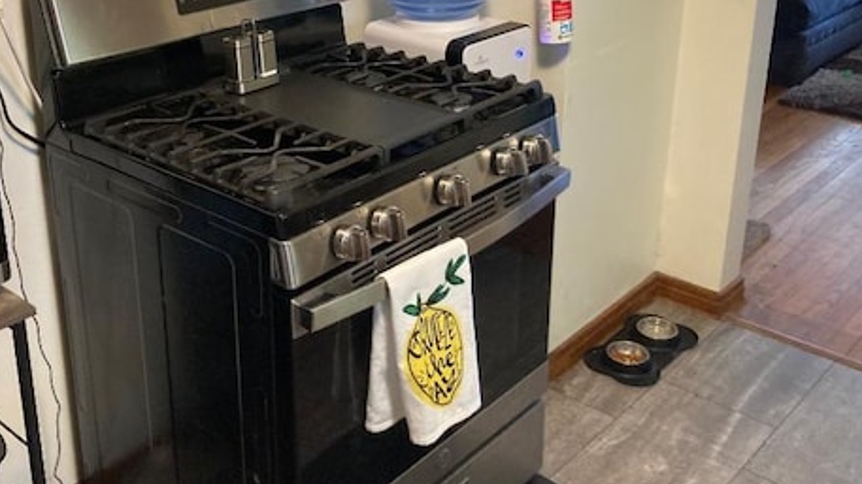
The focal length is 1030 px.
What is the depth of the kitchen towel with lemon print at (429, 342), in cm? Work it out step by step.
Opposite edges: (442, 243), (427, 446)
Actual span: about 32.7 cm
Span in pixels = sqrt((442 - 427)^2 + (446 - 243)^2) = 204 px
Depth = focal length * actual span / span in pixels = 1030 * 32.7 / 204 = 165.1 cm
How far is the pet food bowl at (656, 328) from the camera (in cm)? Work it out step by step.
Opposite edges: (634, 323), (679, 335)
Actual span: about 12.4 cm
Span in pixels = sqrt((679 - 634)^2 + (335 - 323)^2) = 47 px
Depth = focal length * actual span / span in pixels = 1030 * 12.4 / 47 = 271.7 cm
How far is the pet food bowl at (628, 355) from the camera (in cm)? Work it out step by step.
Opposite edges: (606, 353), (650, 354)
Actual span: about 11.2 cm
Span in pixels = sqrt((650 - 606)^2 + (354 - 353)^2) = 44 px
Depth = focal length * actual span / span in pixels = 1030 * 11.2 / 44 = 262.2 cm
